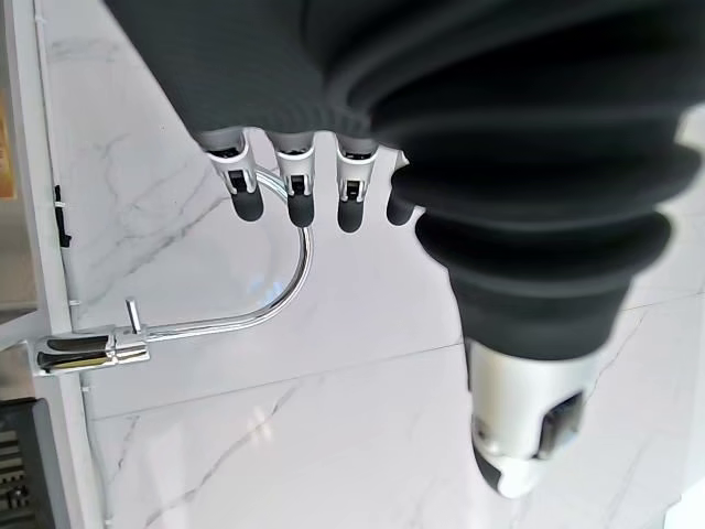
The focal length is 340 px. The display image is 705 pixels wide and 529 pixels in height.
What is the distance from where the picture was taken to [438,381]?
72.2 cm

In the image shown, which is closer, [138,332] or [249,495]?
[138,332]

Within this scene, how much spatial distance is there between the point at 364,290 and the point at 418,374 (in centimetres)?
21.8

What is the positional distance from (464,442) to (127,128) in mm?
849

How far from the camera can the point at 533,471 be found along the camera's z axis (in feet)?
0.249

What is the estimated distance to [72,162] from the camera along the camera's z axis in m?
0.434

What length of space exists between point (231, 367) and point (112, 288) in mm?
200

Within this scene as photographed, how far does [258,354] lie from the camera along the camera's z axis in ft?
1.837

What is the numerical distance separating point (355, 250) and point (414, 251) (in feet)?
0.418

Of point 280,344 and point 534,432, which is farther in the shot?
point 280,344

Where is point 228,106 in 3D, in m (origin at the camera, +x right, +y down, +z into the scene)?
(-0.029, -0.040, 0.077)

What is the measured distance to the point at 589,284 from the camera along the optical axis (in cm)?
5.0

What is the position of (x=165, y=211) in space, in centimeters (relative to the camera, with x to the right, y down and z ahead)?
(-26.8, -10.6, 48.3)

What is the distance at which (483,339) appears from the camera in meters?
0.063

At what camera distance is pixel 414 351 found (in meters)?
0.687

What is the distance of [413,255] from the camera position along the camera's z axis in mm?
664

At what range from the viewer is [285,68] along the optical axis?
6.3 cm

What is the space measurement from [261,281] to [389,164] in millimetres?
310

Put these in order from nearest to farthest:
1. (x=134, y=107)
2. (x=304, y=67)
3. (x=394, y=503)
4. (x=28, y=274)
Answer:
(x=304, y=67) < (x=28, y=274) < (x=134, y=107) < (x=394, y=503)

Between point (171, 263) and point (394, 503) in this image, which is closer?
point (171, 263)

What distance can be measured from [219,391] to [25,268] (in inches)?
11.64

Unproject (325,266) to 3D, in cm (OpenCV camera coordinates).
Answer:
(-5.4, -3.5, 59.2)

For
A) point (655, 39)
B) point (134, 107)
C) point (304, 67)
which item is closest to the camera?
point (655, 39)
